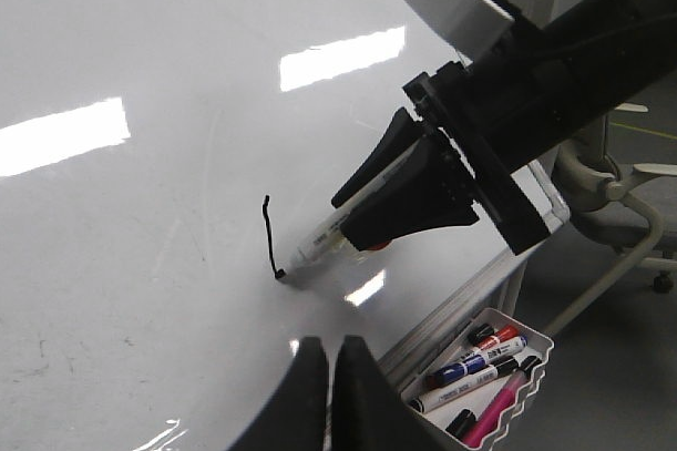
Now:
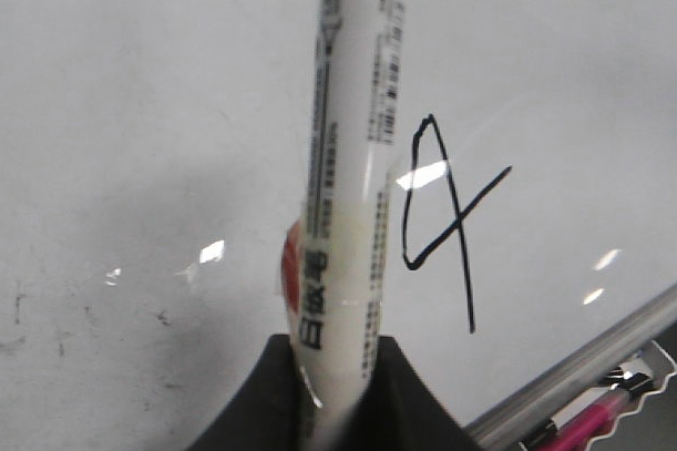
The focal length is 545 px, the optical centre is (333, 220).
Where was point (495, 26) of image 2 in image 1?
[291, 131]
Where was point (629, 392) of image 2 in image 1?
[524, 372]
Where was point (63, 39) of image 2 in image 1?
[37, 191]
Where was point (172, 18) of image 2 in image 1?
[93, 168]
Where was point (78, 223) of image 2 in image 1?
[66, 284]
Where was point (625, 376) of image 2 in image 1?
[517, 359]
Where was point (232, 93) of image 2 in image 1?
[137, 199]
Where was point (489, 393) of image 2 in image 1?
hidden
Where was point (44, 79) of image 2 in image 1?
[32, 213]
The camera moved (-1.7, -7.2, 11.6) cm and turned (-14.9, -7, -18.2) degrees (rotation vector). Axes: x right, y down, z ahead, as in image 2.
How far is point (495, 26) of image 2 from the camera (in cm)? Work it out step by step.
In image 1: (291, 131)
Lens distortion: small
Corrected for the turn = (291, 131) rotated by (14.9, 7, 18.2) degrees = (412, -21)
Disparity in x = 412 − 495 = -83 px
Pixels from centre = 412 − 333 = 79 px
Depth = (focal length × move right − pixels from centre × move ahead) / disparity = (545 × (-1.7) − 79 × 11.6) / (-83) = (-926.5 − 916.4) / (-83) = -1842.9 / (-83) = 22.2 cm
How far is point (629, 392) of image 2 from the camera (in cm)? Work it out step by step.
In image 1: (524, 372)
Lens distortion: small
Corrected for the turn = (524, 372) rotated by (14.9, 7, 18.2) degrees = (554, 294)
Disparity in y = 294 − 392 = -98 px
Pixels from centre = 294 − 220 = 74 px
Depth = (focal length × move down − pixels from centre × move ahead) / disparity = (545 × (-7.2) − 74 × 11.6) / (-98) = (-3924 − 858.4) / (-98) = -4782.4 / (-98) = 48.8 cm
